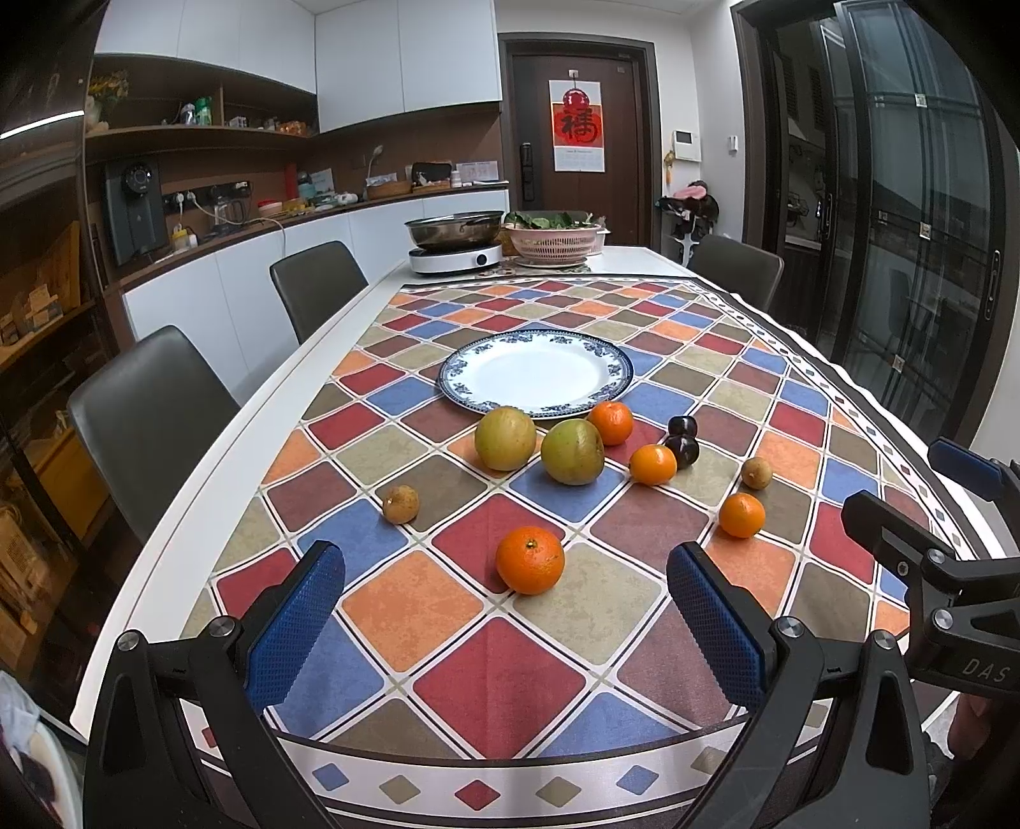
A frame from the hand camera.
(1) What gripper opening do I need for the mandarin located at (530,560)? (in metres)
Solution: 0.040
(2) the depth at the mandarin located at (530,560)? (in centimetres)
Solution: 20.8
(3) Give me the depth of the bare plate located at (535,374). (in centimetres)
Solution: 44.3
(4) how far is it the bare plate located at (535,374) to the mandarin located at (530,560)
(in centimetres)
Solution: 27.4
